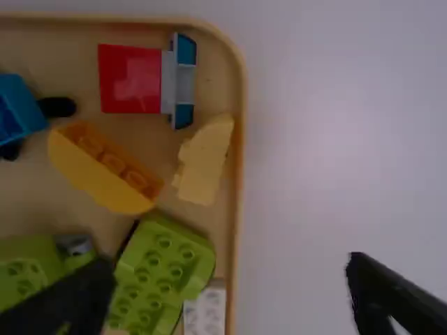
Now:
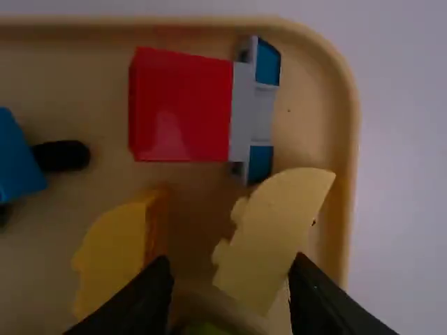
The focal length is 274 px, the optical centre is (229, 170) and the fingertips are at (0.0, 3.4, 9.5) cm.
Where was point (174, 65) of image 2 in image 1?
[123, 53]
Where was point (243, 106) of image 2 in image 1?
[169, 79]
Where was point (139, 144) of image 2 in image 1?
[105, 103]
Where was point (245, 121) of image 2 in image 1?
[171, 89]
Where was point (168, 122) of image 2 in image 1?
[122, 89]
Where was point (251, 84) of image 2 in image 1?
[174, 64]
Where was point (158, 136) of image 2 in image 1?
[117, 97]
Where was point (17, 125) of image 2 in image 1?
[26, 86]
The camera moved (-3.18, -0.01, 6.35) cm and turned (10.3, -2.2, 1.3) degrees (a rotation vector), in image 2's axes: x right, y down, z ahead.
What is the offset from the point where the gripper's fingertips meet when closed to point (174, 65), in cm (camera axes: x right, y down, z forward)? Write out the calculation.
In image 1: (123, 53)
Lens distortion: small
Without the rotation = (123, 53) rotated by (-10.3, 2.2, -1.3) degrees = (139, 111)
Disparity in y = 111 - 65 = 46 px
Pixels from centre = 111 - 170 = -59 px
Depth = (focal length * move down - pixels from centre * move ahead) / disparity = (274 * (-0.01) - (-59) * 6.35) / 46 = (-2.74 - (-374.65)) / 46 = 371.91 / 46 = 8.1 cm
Right of the camera = (x - centre x) * depth / focal length = (174 - 229) * 8.1 / 274 = -1.6 cm
Down from the camera = (y - centre y) * depth / focal length = (65 - 170) * 8.1 / 274 = -3.1 cm
From the fingertips = (right, down, depth) - fingertips = (-1.6, -3.1, 8.1) - (0.0, 3.4, 9.5) = (-1.6, -6.5, -1.4) cm
Is that point where the fingertips would close? no
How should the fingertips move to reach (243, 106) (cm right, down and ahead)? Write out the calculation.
In image 1: (169, 79)
Lens distortion: small
Without the rotation = (169, 79) rotated by (-10.3, 2.2, -1.3) degrees = (181, 133)
Disparity in x = 181 - 243 = -62 px
Pixels from centre = 181 - 229 = -48 px
Depth = (focal length * move right - pixels from centre * move ahead) / disparity = (274 * (-3.18) - (-48) * 6.35) / (-62) = (-871.32 - (-304.8)) / (-62) = -566.52 / (-62) = 9.1 cm
Right of the camera = (x - centre x) * depth / focal length = (243 - 229) * 9.1 / 274 = 0.5 cm
Down from the camera = (y - centre y) * depth / focal length = (106 - 170) * 9.1 / 274 = -2.1 cm
From the fingertips = (right, down, depth) - fingertips = (0.5, -2.1, 9.1) - (0.0, 3.4, 9.5) = (0.5, -5.5, -0.4) cm
Is that point where the fingertips would close? no
